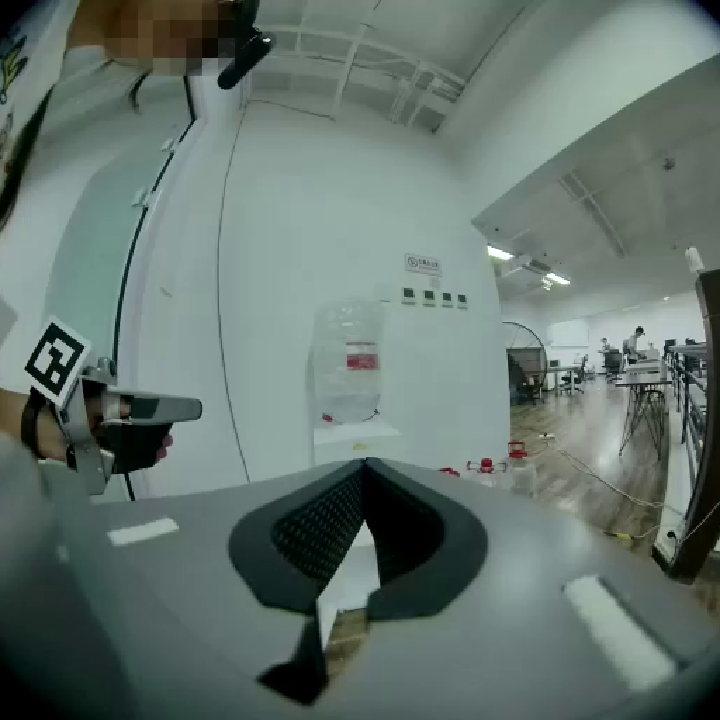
[request] how wide is the plastic-wrapped bottle at pixel (x=346, y=326), more than 50 cm?
[reply] no
[request] How long is the plastic-wrapped bottle at pixel (x=346, y=326) in centimetres? Tell me briefly.
[reply] Around 43.7 cm long.
